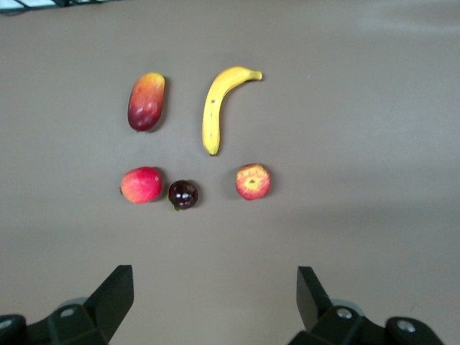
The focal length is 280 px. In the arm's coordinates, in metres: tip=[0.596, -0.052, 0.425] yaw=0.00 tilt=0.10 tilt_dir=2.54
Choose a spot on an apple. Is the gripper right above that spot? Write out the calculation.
Apple: at (253, 176)
Going straight down, the gripper lands at: (244, 198)
Gap right in the image ≈ 0.019 m
Gap up in the image ≈ 0.049 m
Image right, in the arm's axes = (cos(yaw), sin(yaw)) = (cos(0.00), sin(0.00)) = (1.000, 0.000)
Image up, in the arm's axes = (-sin(yaw), cos(yaw)) = (0.000, 1.000)
Move = gap right · image right + gap up · image up = 0.019 · (1.000, 0.000) + 0.049 · (0.000, 1.000) = (0.019, 0.049) m
Target = tip + move = (0.596, -0.052) + (0.019, 0.049) = (0.615, -0.003) m
Length of the move = √(0.019² + 0.049²) = 0.053 m
Lined up (within 0.02 m)? 0.053 ≥ 0.02, so no
